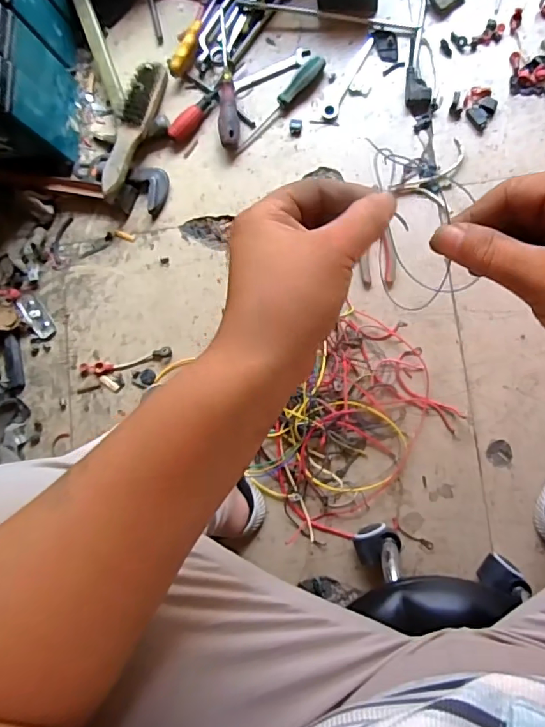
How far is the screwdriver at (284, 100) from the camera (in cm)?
76.2
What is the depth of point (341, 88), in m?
0.760
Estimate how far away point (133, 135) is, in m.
0.731
